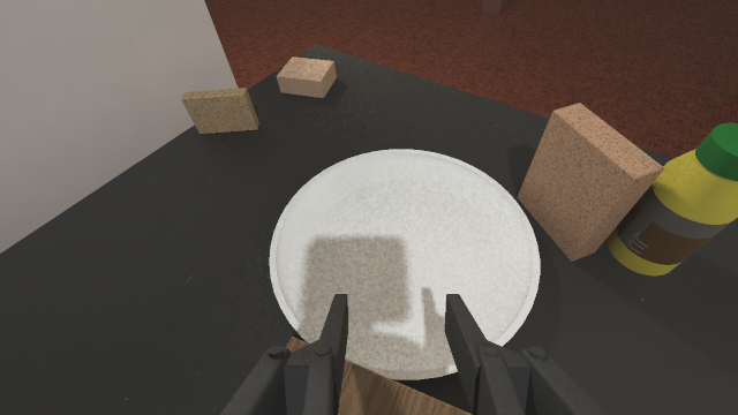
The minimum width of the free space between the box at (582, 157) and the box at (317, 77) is 23 centimeters.
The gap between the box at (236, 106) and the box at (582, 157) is 26 centimeters.
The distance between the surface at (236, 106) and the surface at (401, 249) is 21 centimeters.
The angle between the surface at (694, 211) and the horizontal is 89 deg.
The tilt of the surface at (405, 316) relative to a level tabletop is 0 deg.
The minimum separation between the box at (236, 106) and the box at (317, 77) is 5 centimeters.
